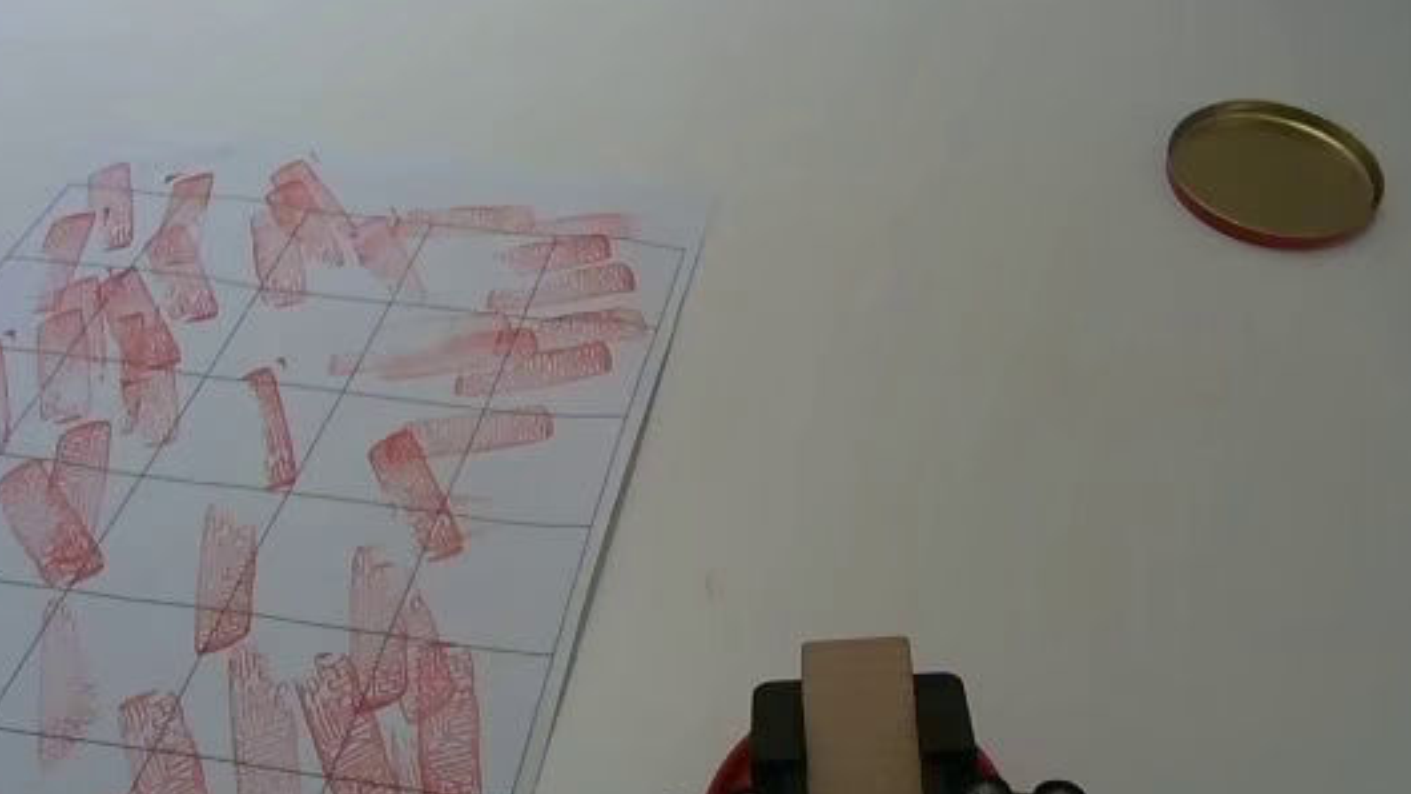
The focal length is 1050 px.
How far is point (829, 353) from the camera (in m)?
0.282
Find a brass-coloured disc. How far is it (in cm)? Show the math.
Location: (1273, 174)
Endpoints: (1171, 149), (1380, 201)
Apparent size = √((1380 - 1171)² + (201 - 149)²) = 215 px
True size ≈ 6.3 cm
Distance from the camera = focal length × true size / apparent size = 1050 × 6.3 / 215 = 30.8 cm
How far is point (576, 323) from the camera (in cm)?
28.7
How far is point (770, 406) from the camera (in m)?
0.272
